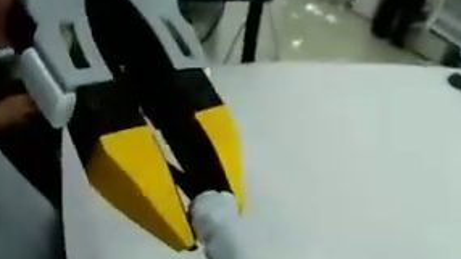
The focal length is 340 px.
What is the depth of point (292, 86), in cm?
60.6
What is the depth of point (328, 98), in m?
0.60
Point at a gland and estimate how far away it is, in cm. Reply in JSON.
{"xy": [220, 230], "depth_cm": 11.3}
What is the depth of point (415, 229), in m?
0.40
